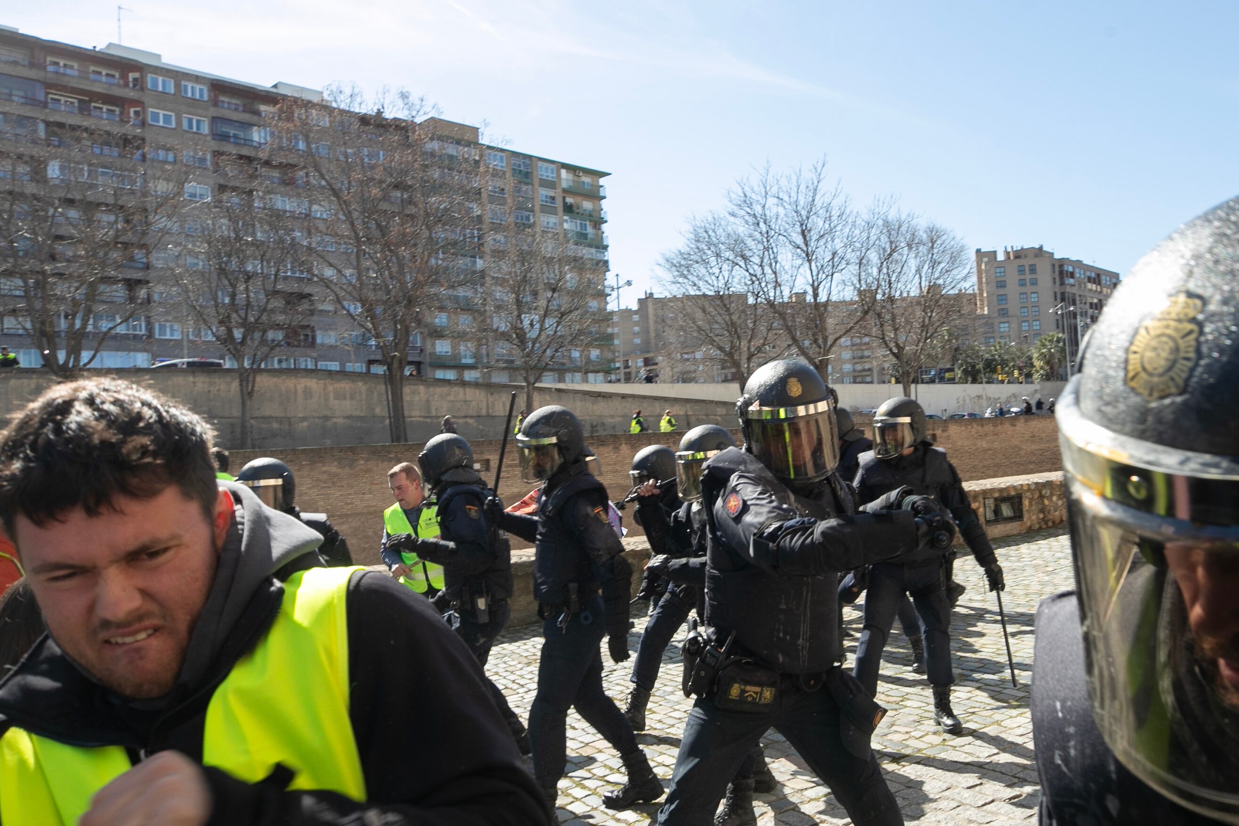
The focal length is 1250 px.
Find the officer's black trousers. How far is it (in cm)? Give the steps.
Pixel: (724, 760)
Edge pixels: (654, 821), (879, 771)
Size in pixels = √((879 − 654)² + (821 − 771)²) = 230 px
True size ≈ 58.9 cm
Distance = focal length × true size ÷ size in pixels = 1250 × 58.9 ÷ 230 = 320.1 cm
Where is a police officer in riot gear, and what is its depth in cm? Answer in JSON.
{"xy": [784, 667], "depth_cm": 326.0}
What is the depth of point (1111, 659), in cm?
142.8
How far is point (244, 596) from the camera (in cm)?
176.3
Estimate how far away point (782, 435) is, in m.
3.610
